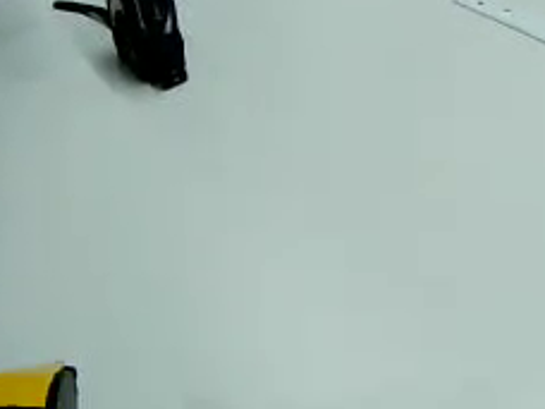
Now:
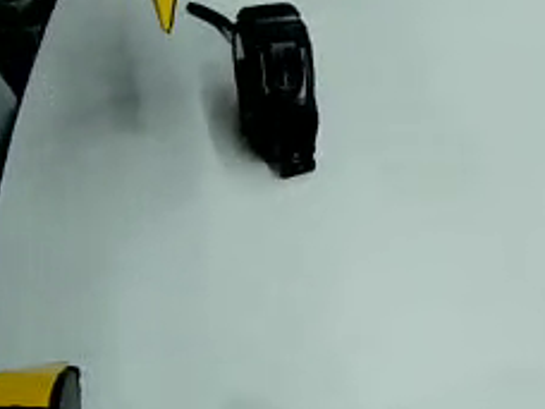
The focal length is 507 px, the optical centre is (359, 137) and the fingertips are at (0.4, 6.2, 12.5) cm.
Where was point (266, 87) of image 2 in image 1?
[143, 23]
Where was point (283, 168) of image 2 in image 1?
[162, 85]
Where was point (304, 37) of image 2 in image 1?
out of view
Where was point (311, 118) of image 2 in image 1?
[179, 42]
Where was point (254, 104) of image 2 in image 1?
[135, 42]
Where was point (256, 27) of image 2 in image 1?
out of view
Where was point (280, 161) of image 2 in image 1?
[161, 80]
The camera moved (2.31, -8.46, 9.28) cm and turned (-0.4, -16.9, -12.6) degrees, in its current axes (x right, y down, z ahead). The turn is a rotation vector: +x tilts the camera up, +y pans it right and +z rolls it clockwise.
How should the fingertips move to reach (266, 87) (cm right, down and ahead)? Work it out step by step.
In image 1: (143, 23)
Lens distortion: too large to triangulate
Depth ≈ 31.4 cm
Right of the camera ≈ -5.9 cm
Down from the camera ≈ -3.2 cm
Offset = (right, down, depth) - fingertips = (-5.9, -3.2, 31.4) - (0.4, 6.2, 12.5) = (-6.3, -9.4, 18.9) cm
Between the fingers? no
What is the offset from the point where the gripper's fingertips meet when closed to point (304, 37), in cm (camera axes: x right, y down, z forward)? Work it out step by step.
In image 1: out of view, so can't triangulate
Depth ≈ 31.7 cm
Right of the camera ≈ -3.5 cm
Down from the camera ≈ -6.4 cm
Offset = (right, down, depth) - fingertips = (-3.5, -6.4, 31.7) - (0.4, 6.2, 12.5) = (-3.9, -12.6, 19.2) cm
Between the fingers? no
